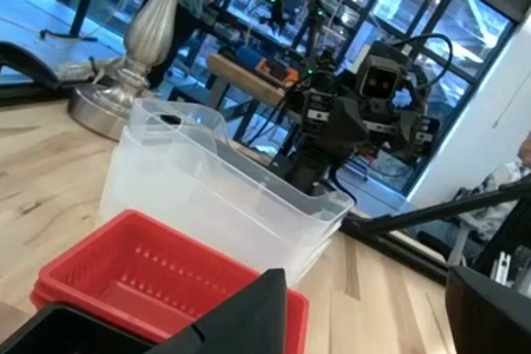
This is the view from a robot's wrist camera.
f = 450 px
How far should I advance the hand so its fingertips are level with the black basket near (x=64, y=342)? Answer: 9 cm.
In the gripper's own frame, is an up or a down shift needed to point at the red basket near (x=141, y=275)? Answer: Down.
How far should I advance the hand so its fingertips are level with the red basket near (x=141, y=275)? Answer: 21 cm.
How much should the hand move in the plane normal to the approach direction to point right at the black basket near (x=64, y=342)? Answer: Left 14 cm; down 9 cm.
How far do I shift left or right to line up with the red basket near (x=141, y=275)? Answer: Left 15 cm.
